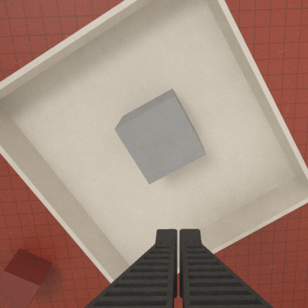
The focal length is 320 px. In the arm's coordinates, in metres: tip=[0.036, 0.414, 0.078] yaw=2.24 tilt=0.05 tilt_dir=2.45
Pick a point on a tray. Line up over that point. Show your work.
Tray: at (121, 76)
Going straight down, the gripper lands at: (169, 138)
Gap right in the image ≈ -0.046 m
Gap up in the image ≈ 0.049 m
Image right, in the arm's axes = (cos(yaw), sin(yaw)) = (cos(2.24), sin(2.24)) = (-0.620, 0.784)
Image up, in the arm's axes = (-sin(yaw), cos(yaw)) = (-0.784, -0.620)
Move = gap right × image right + gap up × image up = -0.046 × (-0.620, 0.784) + 0.049 × (-0.784, -0.620) = (-0.010, -0.066) m
Target = tip + move = (0.036, 0.414) + (-0.010, -0.066) = (0.026, 0.348) m
Distance to move = √((-0.010)² + (-0.066)²) = 0.067 m
Lined up to begin with (within 0.02 m)? 0.067 ≥ 0.02, so no
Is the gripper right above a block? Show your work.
Block: at (159, 136)
Going straight down, the gripper lands at: (169, 138)
Gap right in the image ≈ -0.007 m
Gap up in the image ≈ 0.002 m
Image right, in the arm's axes = (cos(yaw), sin(yaw)) = (cos(2.24), sin(2.24)) = (-0.620, 0.784)
Image up, in the arm's axes = (-sin(yaw), cos(yaw)) = (-0.784, -0.620)
Move = gap right × image right + gap up × image up = -0.007 × (-0.620, 0.784) + 0.002 × (-0.784, -0.620) = (0.003, -0.007) m
Target = tip + move = (0.036, 0.414) + (0.003, -0.007) = (0.039, 0.407) m
Distance to move = √(0.003² + (-0.007)²) = 0.008 m
Lined up (within 0.02 m)? 0.008 < 0.02, so yes
